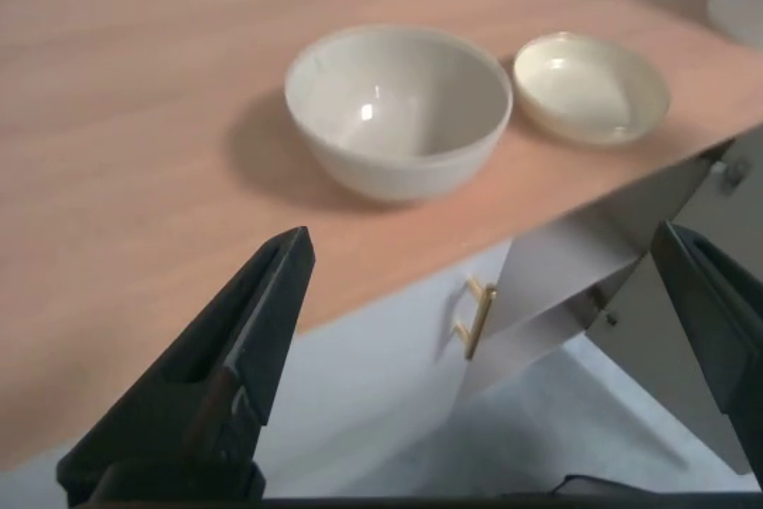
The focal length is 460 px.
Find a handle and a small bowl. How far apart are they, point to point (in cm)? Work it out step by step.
Handle: pixel (485, 291), depth ≈ 41.9 cm
Small bowl: pixel (591, 89), depth ≈ 43.9 cm
Gap in the image plane ≈ 21.8 cm
Depth gap = 43.9 − 41.9 = 2.0 cm
Straight-line distance = √(gap in the image plane² + depth gap²) = √(21.8² + 2.0²) = 21.9 cm
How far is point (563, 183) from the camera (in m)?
0.37
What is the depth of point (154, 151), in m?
0.34
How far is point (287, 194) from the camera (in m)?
0.33
